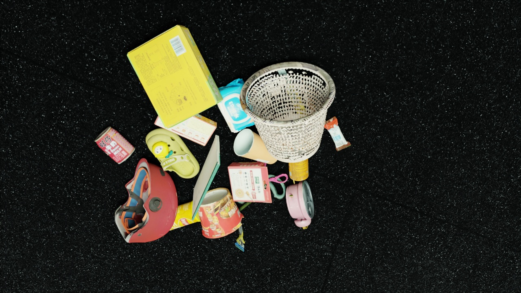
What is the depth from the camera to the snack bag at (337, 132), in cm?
107.7
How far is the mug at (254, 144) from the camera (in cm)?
105.4
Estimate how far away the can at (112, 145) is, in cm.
106.9
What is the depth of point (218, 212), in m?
1.10
